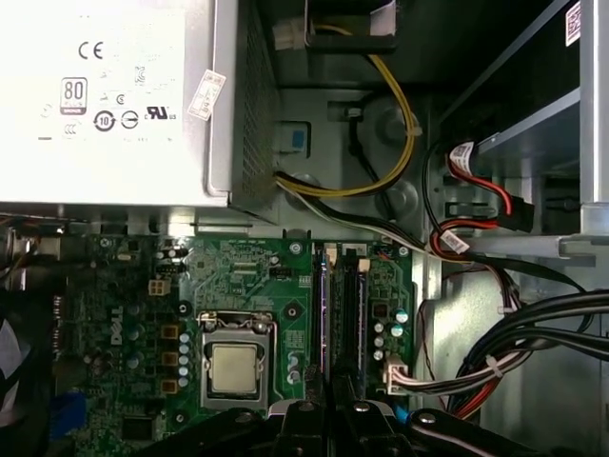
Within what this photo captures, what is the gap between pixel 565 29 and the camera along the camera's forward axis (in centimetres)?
12.6

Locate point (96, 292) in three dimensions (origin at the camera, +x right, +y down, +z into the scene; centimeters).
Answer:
(-14.4, 4.1, 26.0)

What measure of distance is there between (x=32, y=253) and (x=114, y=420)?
0.413ft

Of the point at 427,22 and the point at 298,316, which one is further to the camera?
the point at 298,316

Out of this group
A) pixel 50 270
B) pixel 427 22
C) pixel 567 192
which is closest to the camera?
pixel 427 22

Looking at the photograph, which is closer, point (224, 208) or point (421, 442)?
point (421, 442)

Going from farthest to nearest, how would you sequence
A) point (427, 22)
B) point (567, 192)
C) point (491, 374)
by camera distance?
point (567, 192) > point (491, 374) > point (427, 22)

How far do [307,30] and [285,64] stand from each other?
11.8 centimetres

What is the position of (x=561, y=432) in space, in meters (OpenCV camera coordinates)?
(0.185, 0.143, 0.267)

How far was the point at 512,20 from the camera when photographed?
15.6 cm

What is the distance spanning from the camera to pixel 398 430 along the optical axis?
0.09 meters

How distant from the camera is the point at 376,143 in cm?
26.6

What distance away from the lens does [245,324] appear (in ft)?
0.83

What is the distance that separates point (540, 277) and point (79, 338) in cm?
29.3

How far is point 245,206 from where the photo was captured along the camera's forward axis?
0.470 feet

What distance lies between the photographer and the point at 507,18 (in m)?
0.15

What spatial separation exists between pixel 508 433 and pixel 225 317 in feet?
0.72

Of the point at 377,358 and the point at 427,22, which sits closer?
the point at 427,22

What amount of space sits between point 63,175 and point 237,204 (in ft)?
0.18

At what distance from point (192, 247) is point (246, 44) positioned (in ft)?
0.52

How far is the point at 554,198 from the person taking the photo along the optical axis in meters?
0.26

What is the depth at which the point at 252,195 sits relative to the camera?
0.519 feet

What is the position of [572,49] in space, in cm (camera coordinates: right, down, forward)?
(8.8, -6.1, 12.2)
